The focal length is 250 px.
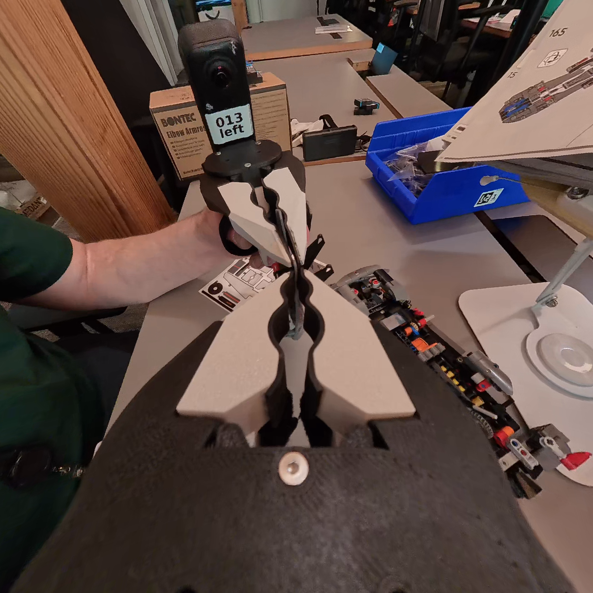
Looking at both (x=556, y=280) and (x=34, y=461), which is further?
(x=556, y=280)

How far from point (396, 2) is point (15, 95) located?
456.0 cm

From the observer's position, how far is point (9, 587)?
21.5 cm

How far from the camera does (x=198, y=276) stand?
0.418 meters

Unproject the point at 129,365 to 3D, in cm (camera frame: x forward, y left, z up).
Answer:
(33.0, 22.1, -9.2)

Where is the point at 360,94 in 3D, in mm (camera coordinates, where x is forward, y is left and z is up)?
(896, -230, 726)

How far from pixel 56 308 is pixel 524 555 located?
0.518 meters

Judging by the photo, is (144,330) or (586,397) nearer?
(586,397)

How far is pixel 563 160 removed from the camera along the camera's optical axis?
0.196 m

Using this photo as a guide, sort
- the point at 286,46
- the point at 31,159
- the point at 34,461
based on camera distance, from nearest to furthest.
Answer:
the point at 34,461 < the point at 31,159 < the point at 286,46

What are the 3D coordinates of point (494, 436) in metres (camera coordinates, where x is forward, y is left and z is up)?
(0.238, -0.189, -0.134)

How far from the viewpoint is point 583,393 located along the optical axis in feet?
0.869

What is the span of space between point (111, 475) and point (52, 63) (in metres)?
0.658

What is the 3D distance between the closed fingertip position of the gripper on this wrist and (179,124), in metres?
0.555

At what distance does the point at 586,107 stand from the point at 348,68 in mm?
1298

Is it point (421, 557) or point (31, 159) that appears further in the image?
point (31, 159)

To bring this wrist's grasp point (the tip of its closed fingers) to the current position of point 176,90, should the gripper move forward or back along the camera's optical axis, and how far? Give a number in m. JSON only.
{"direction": "forward", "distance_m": 0.395}

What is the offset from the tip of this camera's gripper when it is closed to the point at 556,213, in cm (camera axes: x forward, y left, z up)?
(7.1, -23.3, 6.0)

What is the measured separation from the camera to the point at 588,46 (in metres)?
0.220

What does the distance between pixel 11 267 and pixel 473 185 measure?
2.151ft

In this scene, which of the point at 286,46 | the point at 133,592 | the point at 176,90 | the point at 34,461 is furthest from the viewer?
the point at 286,46

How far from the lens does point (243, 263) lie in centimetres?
42.7

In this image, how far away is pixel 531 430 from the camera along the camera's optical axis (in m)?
0.249

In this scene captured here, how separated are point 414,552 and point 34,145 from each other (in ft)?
2.397

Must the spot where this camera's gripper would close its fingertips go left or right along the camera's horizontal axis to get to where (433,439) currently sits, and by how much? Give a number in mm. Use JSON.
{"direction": "right", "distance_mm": 32}

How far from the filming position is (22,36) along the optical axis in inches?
14.35

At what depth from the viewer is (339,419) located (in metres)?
0.069
